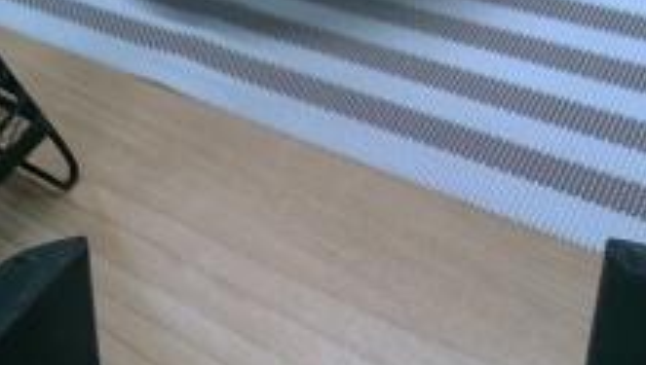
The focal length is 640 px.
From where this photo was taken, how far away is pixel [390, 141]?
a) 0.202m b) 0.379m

a

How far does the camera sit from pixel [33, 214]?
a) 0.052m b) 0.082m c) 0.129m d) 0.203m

d

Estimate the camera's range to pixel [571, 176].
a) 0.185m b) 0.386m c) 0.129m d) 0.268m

a

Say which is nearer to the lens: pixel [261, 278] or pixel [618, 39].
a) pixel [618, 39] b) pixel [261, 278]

b

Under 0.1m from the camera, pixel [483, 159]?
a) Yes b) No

b

